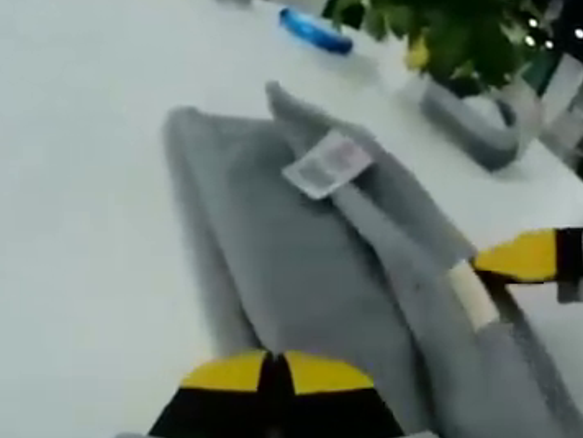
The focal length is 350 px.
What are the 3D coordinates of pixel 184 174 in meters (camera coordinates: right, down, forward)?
(-0.064, -0.026, 0.200)

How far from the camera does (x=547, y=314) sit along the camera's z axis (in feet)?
0.813

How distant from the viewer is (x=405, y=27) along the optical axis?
0.457 m

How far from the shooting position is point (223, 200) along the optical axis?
0.178 m

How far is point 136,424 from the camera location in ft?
0.312

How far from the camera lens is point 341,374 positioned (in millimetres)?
93

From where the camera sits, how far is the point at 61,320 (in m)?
0.108

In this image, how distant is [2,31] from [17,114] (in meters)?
0.218

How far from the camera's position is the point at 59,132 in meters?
0.180

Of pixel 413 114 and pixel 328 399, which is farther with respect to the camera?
pixel 413 114

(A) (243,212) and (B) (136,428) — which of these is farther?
(A) (243,212)

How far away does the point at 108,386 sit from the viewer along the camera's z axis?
0.329 feet

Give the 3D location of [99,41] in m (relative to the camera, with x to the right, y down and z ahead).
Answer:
(-0.207, -0.193, 0.302)

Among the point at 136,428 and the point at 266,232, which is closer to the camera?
the point at 136,428

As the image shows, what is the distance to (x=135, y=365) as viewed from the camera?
11.1 centimetres

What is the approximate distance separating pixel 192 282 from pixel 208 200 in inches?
1.93

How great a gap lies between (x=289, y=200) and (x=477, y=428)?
14.9 centimetres

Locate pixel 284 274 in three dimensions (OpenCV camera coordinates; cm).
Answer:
(-0.3, 2.5, 15.3)

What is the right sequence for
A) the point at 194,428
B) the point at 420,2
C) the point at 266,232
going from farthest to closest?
the point at 420,2 > the point at 266,232 > the point at 194,428

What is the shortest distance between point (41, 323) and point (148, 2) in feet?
1.973

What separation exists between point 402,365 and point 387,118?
14.23 inches

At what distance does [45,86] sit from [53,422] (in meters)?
0.243

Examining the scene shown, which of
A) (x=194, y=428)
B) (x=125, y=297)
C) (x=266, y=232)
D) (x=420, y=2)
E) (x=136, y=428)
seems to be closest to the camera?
(x=194, y=428)
